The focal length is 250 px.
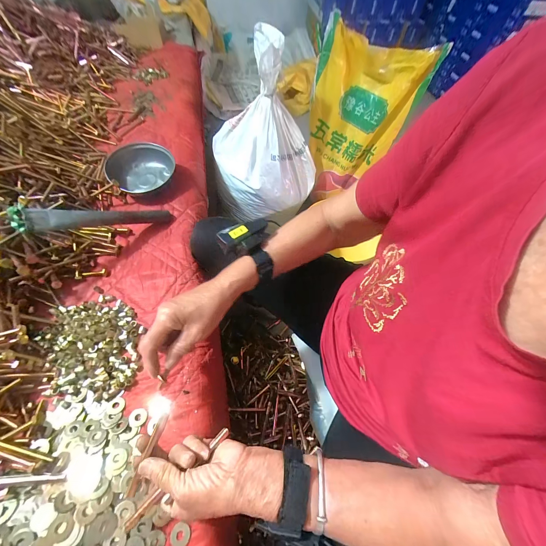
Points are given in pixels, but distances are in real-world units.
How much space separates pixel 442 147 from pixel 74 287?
1.814 feet

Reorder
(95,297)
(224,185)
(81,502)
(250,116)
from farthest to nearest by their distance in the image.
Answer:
(224,185) → (250,116) → (95,297) → (81,502)

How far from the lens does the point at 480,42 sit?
1578mm

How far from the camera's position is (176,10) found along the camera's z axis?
4.867 feet

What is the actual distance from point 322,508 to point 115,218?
0.50m

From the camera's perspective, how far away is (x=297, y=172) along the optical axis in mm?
780

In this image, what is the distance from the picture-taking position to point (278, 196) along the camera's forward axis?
770 millimetres

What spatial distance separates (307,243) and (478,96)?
0.23 metres

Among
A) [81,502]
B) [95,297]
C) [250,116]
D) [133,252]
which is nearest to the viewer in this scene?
[81,502]

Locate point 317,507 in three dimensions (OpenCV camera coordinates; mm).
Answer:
(43, 230, 244)

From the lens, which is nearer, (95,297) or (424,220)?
(424,220)

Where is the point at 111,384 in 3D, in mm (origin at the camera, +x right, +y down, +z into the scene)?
(-227, 157, 351)

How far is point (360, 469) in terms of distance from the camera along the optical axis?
0.894 feet

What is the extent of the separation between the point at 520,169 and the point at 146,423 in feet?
1.52

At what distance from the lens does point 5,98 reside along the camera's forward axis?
0.55m

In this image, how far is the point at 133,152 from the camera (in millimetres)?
563

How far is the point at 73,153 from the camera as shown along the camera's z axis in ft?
1.93

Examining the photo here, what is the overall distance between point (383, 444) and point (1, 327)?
1.790 feet

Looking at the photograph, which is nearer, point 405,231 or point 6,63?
point 405,231

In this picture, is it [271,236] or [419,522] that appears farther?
[271,236]

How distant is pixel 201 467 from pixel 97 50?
1269 millimetres

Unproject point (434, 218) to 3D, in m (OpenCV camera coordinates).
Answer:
(0.148, -0.051, 0.229)

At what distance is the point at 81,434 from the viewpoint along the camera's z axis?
31.4 cm
